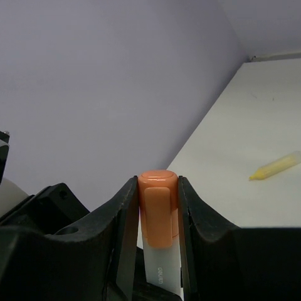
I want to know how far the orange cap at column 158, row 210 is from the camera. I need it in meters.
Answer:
0.138
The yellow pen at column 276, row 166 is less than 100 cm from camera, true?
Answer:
yes
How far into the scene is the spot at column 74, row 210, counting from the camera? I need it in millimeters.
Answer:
185
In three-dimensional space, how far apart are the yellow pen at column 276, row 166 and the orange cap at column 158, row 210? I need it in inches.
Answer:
15.0
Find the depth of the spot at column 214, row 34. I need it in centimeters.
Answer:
66.0
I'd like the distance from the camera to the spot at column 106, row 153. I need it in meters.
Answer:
0.610
